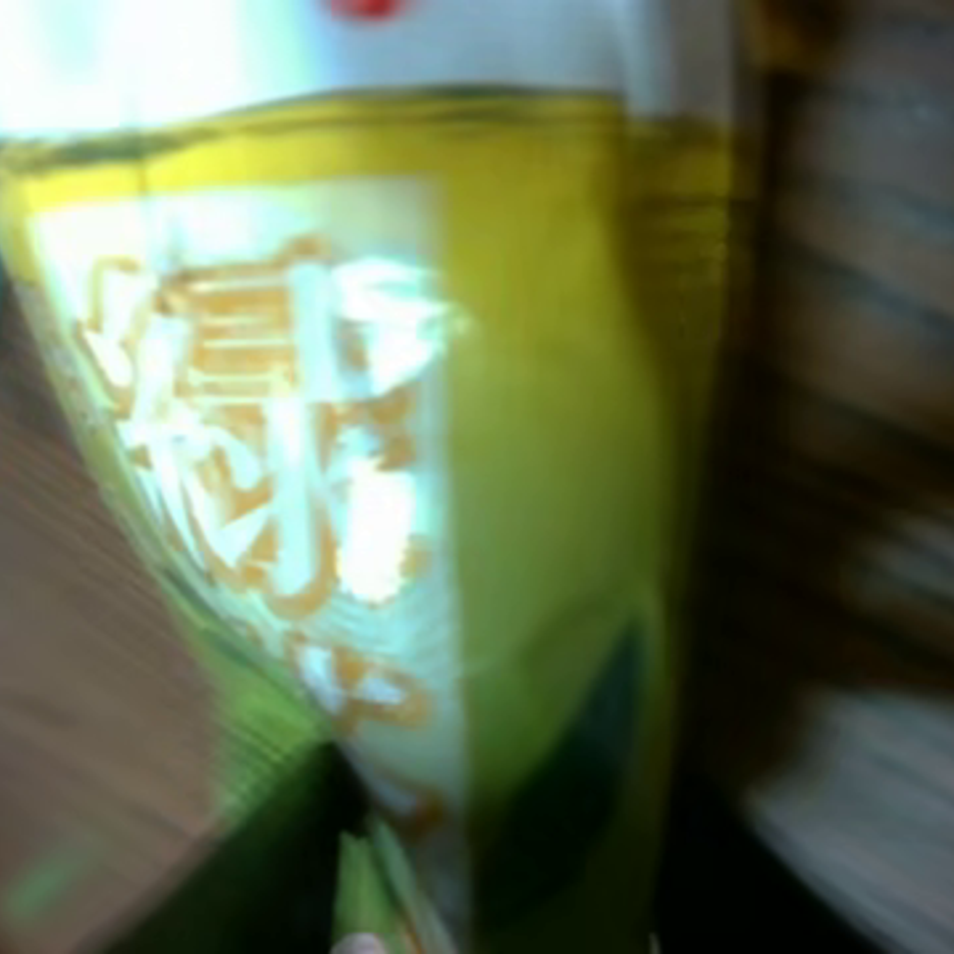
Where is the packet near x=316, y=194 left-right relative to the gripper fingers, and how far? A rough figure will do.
Left 13 millimeters
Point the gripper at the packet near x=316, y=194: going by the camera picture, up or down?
Up
